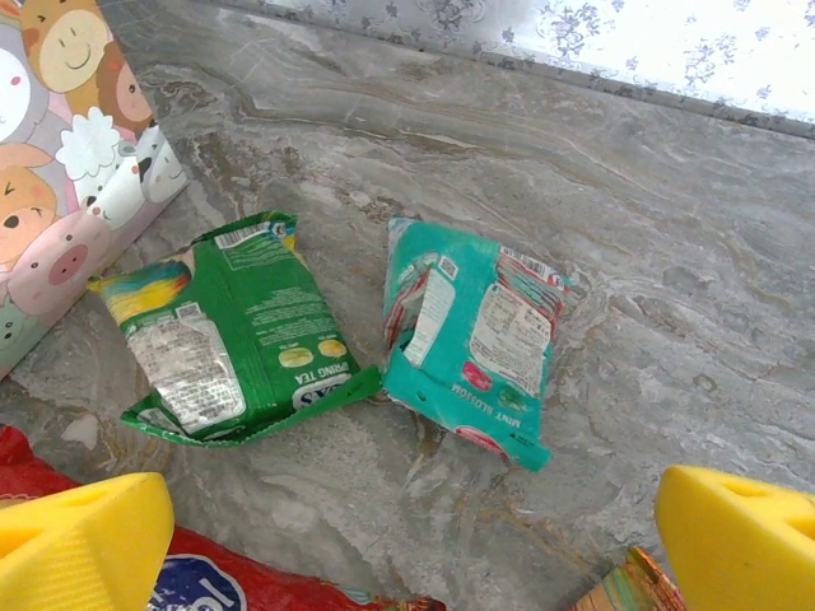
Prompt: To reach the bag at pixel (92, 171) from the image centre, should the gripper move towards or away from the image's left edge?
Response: towards

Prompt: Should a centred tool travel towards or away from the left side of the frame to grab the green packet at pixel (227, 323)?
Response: towards

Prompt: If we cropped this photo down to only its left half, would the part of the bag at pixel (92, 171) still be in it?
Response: yes

